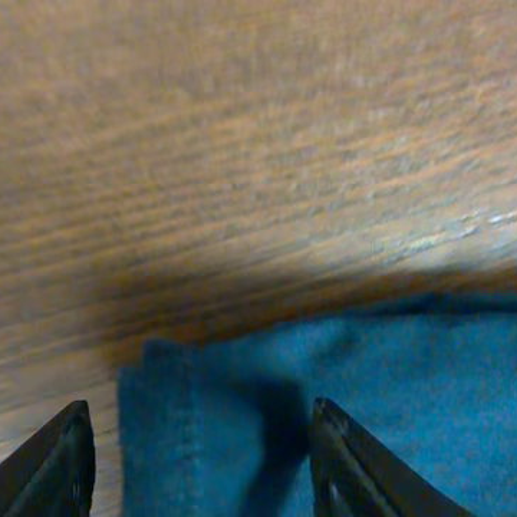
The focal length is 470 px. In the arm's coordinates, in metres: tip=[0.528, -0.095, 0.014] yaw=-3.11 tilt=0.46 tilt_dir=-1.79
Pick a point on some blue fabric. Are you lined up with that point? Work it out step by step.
Blue fabric: at (501, 387)
Spot straight below the gripper: (190, 392)
Offset right in the picture: about 0.086 m
Offset up in the picture: about -0.001 m
Picture right, in the arm's axes = (cos(yaw), sin(yaw)) = (cos(-3.11), sin(-3.11)) = (-1.000, -0.032)
Picture up, in the arm's axes = (-sin(yaw), cos(yaw)) = (0.032, -1.000)
Move = offset right * picture right + offset up * picture up = 0.086 * (-1.000, -0.032) + (-0.001) * (0.032, -1.000) = (-0.086, -0.002) m
Goal = tip + move = (0.528, -0.095) + (-0.086, -0.002) = (0.442, -0.097) m
Distance to move = sqrt((-0.086)^2 + (-0.002)^2) = 0.086 m
Lined up (within 0.02 m)? 0.086 >= 0.02, so no
